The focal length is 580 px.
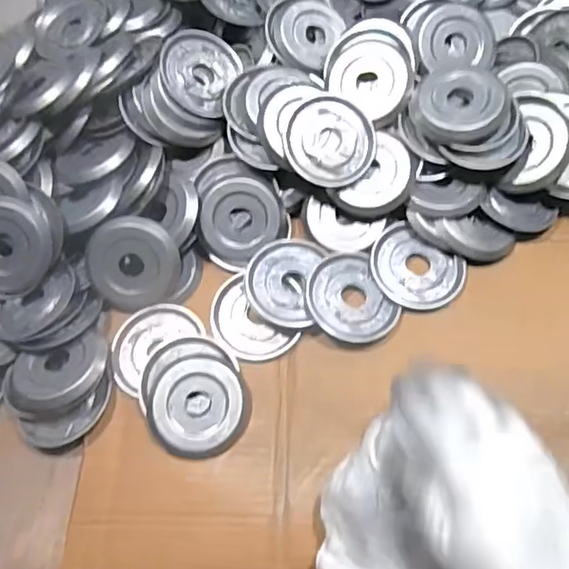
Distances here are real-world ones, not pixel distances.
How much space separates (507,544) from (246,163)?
1.247 feet

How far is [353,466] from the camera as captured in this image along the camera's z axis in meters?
0.42

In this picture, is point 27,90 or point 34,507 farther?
point 27,90

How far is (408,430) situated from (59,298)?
0.33 meters

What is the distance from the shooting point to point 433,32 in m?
0.55

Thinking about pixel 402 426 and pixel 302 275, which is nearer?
pixel 402 426

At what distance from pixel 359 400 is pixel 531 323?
0.17m

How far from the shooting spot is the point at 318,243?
0.54 metres

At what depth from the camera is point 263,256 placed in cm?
54.0

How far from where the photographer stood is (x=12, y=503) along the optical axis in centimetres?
50.1

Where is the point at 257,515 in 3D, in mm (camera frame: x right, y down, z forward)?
(-22, 187, 477)

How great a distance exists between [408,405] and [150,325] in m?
0.26

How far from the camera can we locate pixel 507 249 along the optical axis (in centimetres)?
53.9

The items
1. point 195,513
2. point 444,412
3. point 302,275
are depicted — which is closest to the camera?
point 444,412

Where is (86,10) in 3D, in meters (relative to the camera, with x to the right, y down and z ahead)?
(-0.210, -0.291, 0.604)

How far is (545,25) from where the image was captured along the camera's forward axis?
583mm

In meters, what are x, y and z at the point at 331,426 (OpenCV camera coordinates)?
(0.040, 0.120, 0.494)

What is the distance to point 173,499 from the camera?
1.609 feet

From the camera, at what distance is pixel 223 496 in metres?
0.49

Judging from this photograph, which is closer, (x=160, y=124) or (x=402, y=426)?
(x=402, y=426)

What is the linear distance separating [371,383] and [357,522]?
12.8cm

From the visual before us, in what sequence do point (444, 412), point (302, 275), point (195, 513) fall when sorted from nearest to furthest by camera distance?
point (444, 412) → point (195, 513) → point (302, 275)

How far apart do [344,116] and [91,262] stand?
10.71 inches
